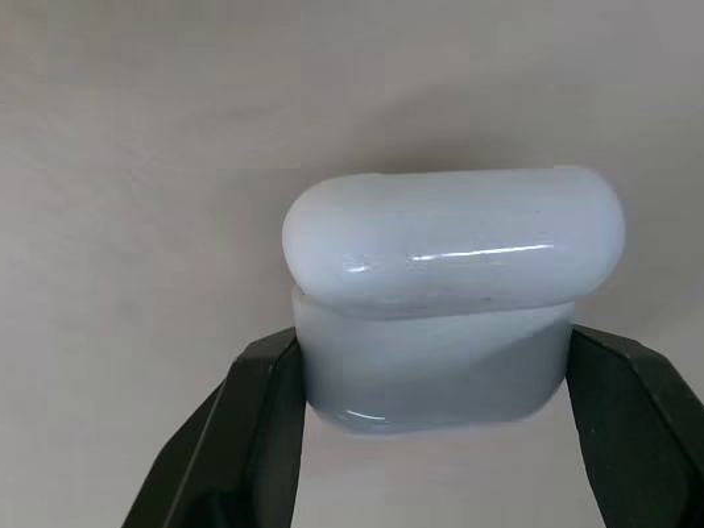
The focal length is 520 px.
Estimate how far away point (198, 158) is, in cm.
9.4
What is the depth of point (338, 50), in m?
0.092
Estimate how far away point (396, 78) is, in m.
0.093
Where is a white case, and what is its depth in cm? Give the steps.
Pixel: (452, 310)
Endpoints: (292, 307), (580, 297)
Apparent size = √((580 − 292)² + (307 − 297)²) = 288 px
Actual size ≈ 4.7 cm
Distance from the camera = focal length × actual size / apparent size = 520 × 4.7 / 288 = 8.5 cm
